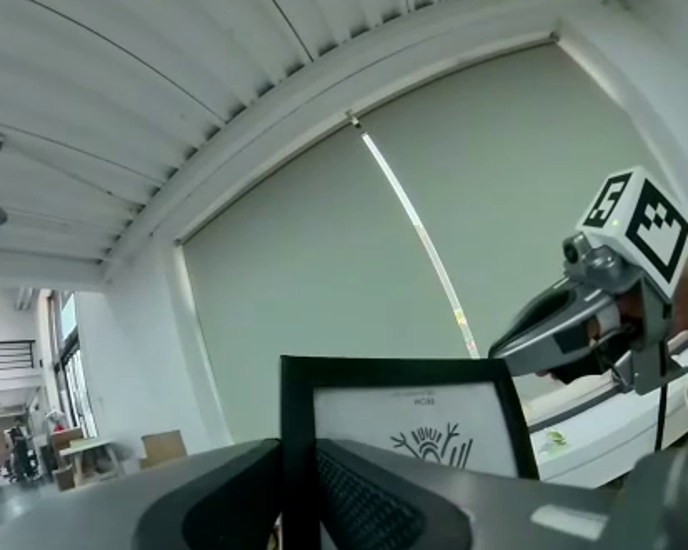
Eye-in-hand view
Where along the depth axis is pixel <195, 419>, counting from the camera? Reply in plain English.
Somewhere near 141 centimetres.
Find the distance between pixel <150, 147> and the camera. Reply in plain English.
Roughly 140 centimetres from the viewpoint.
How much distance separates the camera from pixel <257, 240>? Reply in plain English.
Pixel <257, 240> sits about 171 centimetres away.
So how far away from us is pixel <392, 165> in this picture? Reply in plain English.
Approximately 152 centimetres.
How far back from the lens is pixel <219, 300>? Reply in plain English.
That's 174 centimetres.
